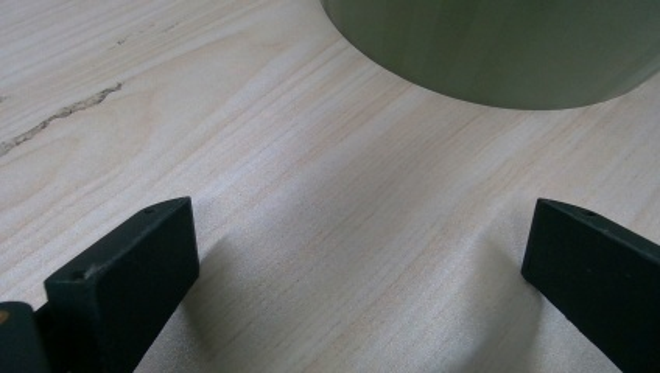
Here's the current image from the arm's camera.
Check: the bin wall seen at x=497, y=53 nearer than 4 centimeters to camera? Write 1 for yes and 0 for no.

0

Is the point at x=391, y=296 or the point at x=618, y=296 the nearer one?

The point at x=618, y=296 is the nearer one.

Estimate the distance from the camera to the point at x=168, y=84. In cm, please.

The camera is 12.8 centimeters from the point at x=168, y=84.

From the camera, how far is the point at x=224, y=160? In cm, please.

Roughly 11.3 centimeters from the viewpoint.

